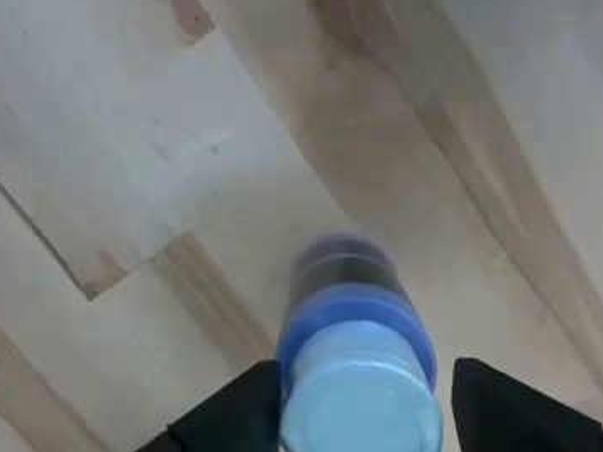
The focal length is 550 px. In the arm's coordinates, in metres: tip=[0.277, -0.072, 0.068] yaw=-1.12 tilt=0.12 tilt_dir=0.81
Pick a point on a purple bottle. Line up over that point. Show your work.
Purple bottle: at (356, 391)
Spot straight below the gripper: (380, 387)
Gap right in the image ≈ -0.005 m
Gap up in the image ≈ 0.007 m
Image right, in the arm's axes = (cos(yaw), sin(yaw)) = (cos(-1.12), sin(-1.12)) = (0.436, -0.900)
Image up, in the arm's axes = (-sin(yaw), cos(yaw)) = (0.900, 0.436)
Move = gap right * image right + gap up * image up = -0.005 * (0.436, -0.900) + 0.007 * (0.900, 0.436) = (0.004, 0.008) m
Goal = tip + move = (0.277, -0.072) + (0.004, 0.008) = (0.281, -0.064) m
Length of the move = sqrt(0.004^2 + 0.008^2) = 0.009 m
Already lined up (within 0.02 m)? 0.009 < 0.02, so yes
